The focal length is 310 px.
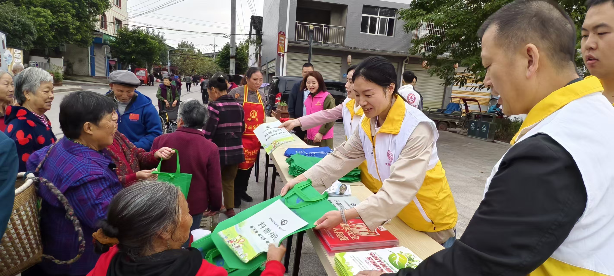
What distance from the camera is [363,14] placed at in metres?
16.5

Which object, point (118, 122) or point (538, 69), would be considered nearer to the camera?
point (538, 69)

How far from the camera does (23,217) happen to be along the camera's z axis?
1327mm

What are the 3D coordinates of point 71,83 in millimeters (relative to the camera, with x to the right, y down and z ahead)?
(-16518, -3806, 21938)

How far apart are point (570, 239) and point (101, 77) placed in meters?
37.0

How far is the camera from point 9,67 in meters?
12.0

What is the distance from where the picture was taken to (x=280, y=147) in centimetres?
338

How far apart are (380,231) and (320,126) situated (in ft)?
10.2

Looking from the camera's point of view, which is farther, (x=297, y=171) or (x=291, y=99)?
(x=291, y=99)

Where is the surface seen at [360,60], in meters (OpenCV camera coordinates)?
(2.86, -4.21, 16.88)

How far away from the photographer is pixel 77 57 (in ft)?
96.4

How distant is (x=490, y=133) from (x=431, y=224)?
10218mm

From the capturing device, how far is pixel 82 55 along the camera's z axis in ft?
96.9

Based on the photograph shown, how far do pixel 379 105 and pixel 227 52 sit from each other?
1268 inches

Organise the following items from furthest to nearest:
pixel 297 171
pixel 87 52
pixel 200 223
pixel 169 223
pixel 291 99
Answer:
pixel 87 52, pixel 291 99, pixel 200 223, pixel 297 171, pixel 169 223

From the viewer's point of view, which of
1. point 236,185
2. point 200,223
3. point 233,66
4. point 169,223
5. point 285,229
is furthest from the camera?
point 233,66

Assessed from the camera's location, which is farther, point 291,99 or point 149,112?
point 291,99

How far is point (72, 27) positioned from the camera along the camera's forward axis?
75.6ft

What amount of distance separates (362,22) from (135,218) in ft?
56.4

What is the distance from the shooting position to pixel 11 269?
53.4 inches

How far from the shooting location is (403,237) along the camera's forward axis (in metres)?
1.62

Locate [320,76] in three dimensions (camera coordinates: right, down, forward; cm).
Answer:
(19, -91, 460)

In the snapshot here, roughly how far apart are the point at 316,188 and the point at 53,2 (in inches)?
1121
